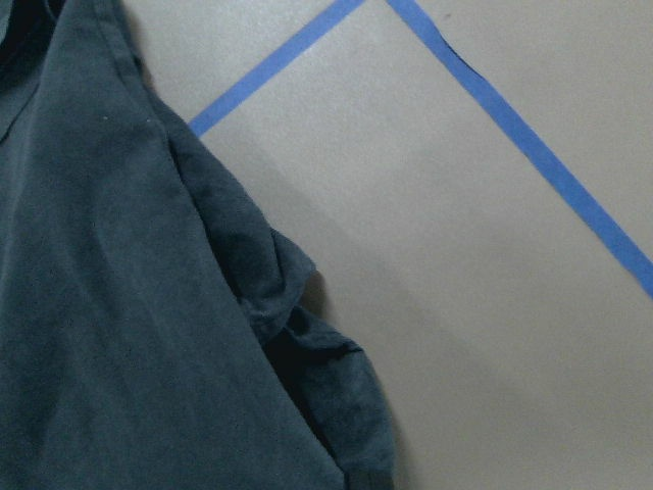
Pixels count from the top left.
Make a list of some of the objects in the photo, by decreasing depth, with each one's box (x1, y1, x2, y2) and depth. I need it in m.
1. blue tape: [189, 0, 364, 136], 0.231 m
2. blue tape: [387, 0, 653, 299], 0.204 m
3. dark blue cloth: [0, 0, 394, 490], 0.201 m

